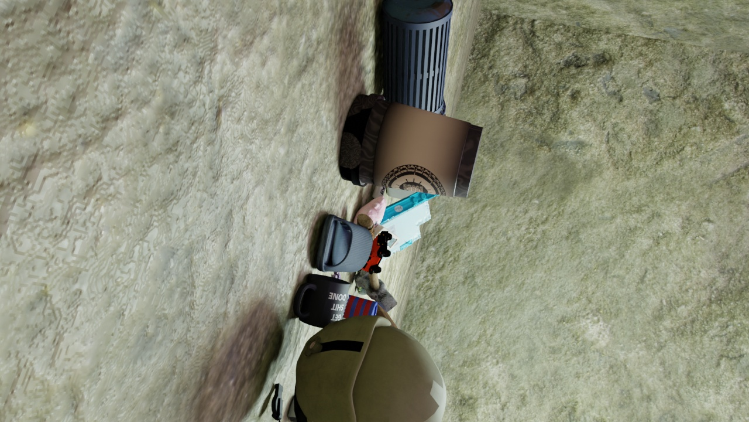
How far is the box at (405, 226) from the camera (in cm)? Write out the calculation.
Opposite edges: (436, 195), (392, 252)
True size across the view ≈ 17.9 cm
Size in the image = √((436 − 392)² + (252 − 195)²) = 72 px
Focal length ≈ 540 px
Distance = focal length × true size ÷ size in the image = 540 × 17.9 ÷ 72 = 134.2 cm
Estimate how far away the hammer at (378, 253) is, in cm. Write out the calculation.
Opposite edges: (367, 215), (374, 300)
True size across the view ≈ 18.8 cm
Size in the image = √((374 − 367)² + (300 − 215)²) = 85 px
Distance = focal length × true size ÷ size in the image = 540 × 18.8 ÷ 85 = 119.4 cm
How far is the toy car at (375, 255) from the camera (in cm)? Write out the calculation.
Opposite edges: (387, 231), (370, 274)
True size across the view ≈ 9.2 cm
Size in the image = √((387 − 370)² + (274 − 231)²) = 46 px
Distance = focal length × true size ÷ size in the image = 540 × 9.2 ÷ 46 = 108.0 cm
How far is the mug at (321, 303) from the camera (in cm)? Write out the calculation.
Opposite edges: (328, 276), (313, 326)
True size across the view ≈ 8.6 cm
Size in the image = √((328 − 313)² + (326 − 276)²) = 52 px
Distance = focal length × true size ÷ size in the image = 540 × 8.6 ÷ 52 = 89.3 cm
